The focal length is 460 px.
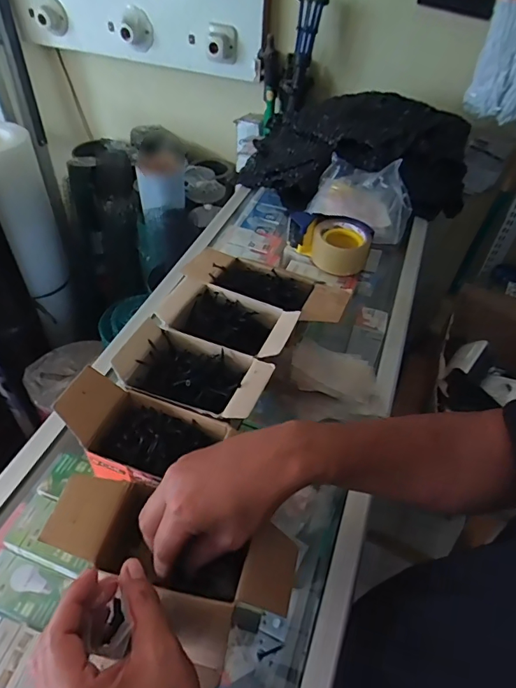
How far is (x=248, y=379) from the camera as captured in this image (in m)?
0.504

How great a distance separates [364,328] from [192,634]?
64.1cm

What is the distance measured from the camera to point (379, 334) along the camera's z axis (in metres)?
0.890

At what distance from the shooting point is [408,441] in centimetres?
38.6

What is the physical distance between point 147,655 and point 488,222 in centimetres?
150.2

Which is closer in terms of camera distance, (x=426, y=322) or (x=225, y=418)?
(x=225, y=418)

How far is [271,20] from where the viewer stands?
4.298ft

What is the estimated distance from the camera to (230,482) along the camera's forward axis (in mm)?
339

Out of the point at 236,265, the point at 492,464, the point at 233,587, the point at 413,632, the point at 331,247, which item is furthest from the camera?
the point at 331,247

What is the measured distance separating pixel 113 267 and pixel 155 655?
139.5cm

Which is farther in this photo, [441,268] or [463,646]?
[441,268]

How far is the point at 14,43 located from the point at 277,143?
1089mm

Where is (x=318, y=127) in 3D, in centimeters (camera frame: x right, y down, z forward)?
(13.4, -47.6, 100.8)

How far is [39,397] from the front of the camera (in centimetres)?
124.0

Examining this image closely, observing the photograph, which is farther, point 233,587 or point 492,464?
point 233,587

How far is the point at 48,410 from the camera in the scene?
4.003 feet

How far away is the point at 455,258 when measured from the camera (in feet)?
4.995

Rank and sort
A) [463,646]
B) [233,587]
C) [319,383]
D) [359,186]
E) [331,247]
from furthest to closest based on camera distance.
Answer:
1. [359,186]
2. [331,247]
3. [319,383]
4. [233,587]
5. [463,646]

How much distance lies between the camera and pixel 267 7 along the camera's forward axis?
1.279 meters

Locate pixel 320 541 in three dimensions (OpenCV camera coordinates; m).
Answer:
(0.124, 0.390, 0.903)

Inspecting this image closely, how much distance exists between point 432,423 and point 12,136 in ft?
4.669

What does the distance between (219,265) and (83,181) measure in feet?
3.102

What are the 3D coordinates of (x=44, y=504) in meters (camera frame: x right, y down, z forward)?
(-0.259, 0.194, 0.554)
